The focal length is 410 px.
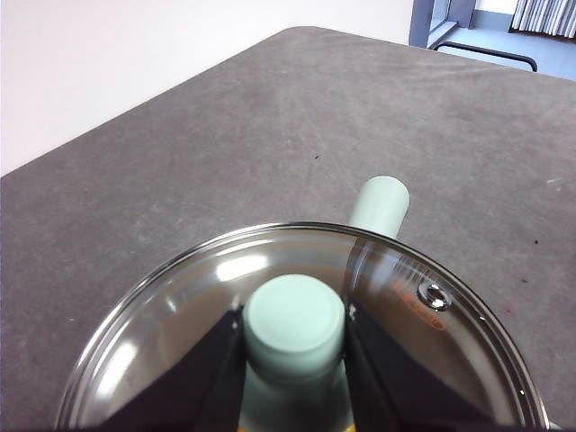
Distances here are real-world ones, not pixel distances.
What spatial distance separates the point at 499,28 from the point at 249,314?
3537 millimetres

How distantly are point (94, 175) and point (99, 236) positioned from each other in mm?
108

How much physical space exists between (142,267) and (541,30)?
3.347m

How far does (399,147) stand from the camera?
19.76 inches

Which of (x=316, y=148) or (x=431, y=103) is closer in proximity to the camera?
(x=316, y=148)

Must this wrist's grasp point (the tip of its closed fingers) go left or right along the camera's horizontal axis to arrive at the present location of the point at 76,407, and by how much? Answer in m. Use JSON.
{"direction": "left", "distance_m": 0.076}

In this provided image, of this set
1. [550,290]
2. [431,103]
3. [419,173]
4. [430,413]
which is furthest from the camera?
[431,103]

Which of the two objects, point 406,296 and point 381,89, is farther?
point 381,89

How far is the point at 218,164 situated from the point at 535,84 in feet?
1.581

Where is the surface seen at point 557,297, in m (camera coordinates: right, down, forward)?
(0.215, 0.066, 0.336)

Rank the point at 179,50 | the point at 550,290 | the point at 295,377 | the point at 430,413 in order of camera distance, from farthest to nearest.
the point at 179,50, the point at 550,290, the point at 295,377, the point at 430,413

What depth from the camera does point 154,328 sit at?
0.166m

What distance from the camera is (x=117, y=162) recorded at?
1.622 feet

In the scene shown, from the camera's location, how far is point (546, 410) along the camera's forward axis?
0.272 m

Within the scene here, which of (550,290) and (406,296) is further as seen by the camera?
(550,290)

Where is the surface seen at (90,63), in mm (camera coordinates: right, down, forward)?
(-260, -195, 522)

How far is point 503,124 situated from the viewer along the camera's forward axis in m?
0.531

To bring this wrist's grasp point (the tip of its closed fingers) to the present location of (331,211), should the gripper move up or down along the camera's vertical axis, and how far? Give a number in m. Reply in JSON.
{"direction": "up", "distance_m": 0.035}

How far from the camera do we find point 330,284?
18.0 centimetres

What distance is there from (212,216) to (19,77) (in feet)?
0.909

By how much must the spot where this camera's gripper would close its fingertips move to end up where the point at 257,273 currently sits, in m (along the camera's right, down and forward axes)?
(-0.018, -0.004, 0.060)

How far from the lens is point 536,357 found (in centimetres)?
29.9

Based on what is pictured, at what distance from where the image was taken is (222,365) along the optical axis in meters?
0.085

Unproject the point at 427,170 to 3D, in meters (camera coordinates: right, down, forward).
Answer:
(0.150, -0.052, 0.465)

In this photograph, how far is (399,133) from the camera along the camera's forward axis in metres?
0.524

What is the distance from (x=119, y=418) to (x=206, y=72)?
2.215 feet

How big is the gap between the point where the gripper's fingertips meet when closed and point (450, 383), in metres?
0.075
